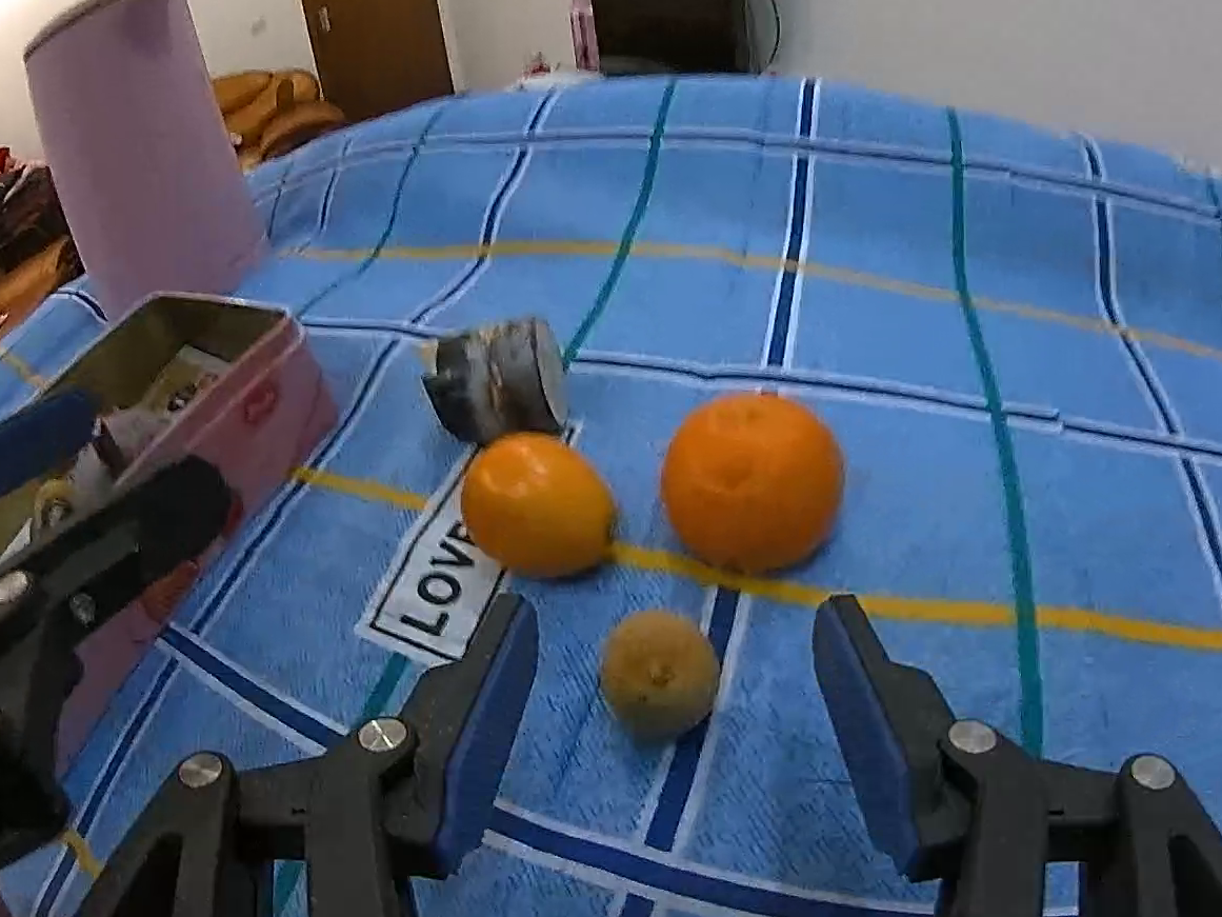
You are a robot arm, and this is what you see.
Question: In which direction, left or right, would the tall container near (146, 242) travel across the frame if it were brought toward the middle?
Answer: Right

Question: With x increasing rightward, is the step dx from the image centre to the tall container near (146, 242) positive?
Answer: No

